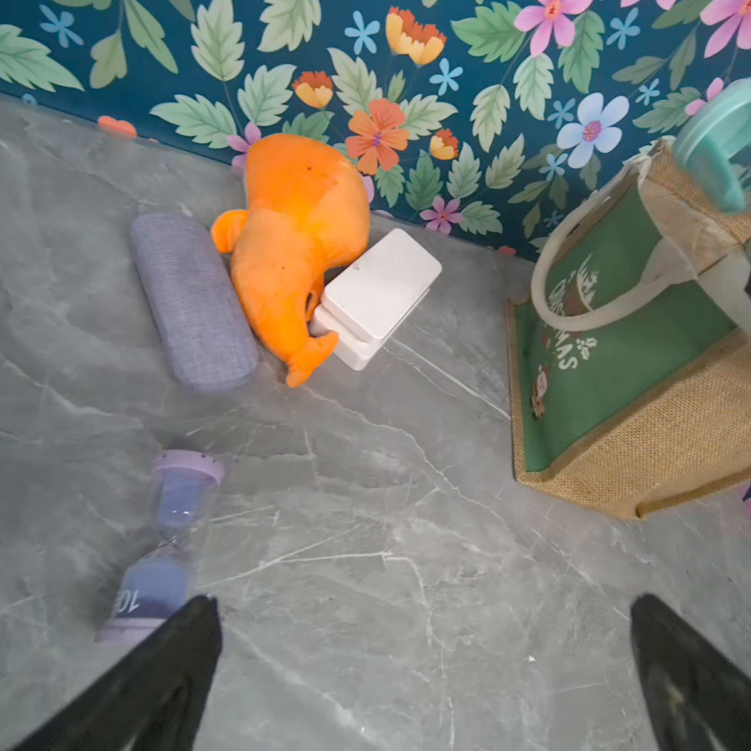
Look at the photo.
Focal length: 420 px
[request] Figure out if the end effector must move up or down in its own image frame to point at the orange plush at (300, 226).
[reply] Up
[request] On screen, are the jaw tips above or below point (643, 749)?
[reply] Above
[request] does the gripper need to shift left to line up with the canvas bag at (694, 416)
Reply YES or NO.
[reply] NO
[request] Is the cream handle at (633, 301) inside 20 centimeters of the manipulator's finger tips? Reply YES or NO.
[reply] NO
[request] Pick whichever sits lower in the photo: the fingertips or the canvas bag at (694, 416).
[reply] The fingertips
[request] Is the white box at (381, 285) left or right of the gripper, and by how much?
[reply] 4.7 centimeters left
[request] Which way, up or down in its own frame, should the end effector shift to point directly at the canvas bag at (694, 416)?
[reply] Down
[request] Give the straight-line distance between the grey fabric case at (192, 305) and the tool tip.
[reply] 30.1 centimeters
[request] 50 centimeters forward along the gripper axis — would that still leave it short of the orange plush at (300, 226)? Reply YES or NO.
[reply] NO
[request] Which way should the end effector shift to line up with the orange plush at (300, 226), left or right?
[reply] Left
